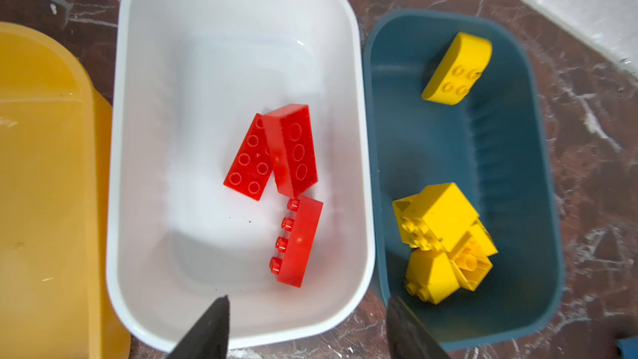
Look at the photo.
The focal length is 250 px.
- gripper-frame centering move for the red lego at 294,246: Left: 0.7cm; down: 4.8cm
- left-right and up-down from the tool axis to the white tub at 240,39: Left: 5.9cm; up: 8.6cm
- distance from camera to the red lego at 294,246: 19.4cm
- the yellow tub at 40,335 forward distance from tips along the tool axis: 5.1cm
